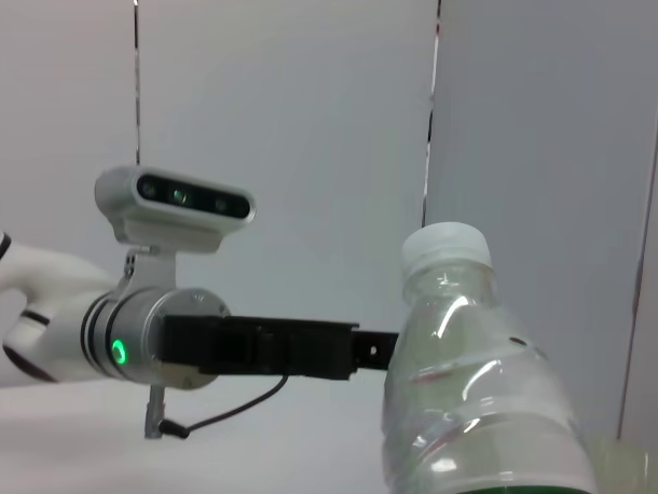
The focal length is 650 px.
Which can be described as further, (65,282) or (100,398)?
(100,398)

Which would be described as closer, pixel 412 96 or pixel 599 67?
pixel 599 67

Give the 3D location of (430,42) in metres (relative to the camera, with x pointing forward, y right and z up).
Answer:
(0.908, 0.141, 0.283)

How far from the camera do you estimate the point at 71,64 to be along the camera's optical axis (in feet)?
2.543

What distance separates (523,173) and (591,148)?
0.106 meters

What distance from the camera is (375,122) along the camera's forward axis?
2.979 ft

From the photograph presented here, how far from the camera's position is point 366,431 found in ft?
2.428

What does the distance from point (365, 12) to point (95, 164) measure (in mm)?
399

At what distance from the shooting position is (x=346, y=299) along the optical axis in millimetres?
950

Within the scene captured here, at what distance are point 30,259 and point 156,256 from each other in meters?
0.162

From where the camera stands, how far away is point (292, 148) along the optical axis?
878 mm

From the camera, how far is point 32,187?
789 mm

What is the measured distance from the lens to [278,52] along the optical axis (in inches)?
33.33

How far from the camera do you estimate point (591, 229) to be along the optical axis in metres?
0.645

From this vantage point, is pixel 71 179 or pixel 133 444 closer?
pixel 133 444

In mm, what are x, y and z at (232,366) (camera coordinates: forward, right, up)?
(332, -49, -61)

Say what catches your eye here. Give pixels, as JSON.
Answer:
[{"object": "bottle", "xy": [469, 405]}]

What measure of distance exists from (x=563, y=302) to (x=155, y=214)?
480mm
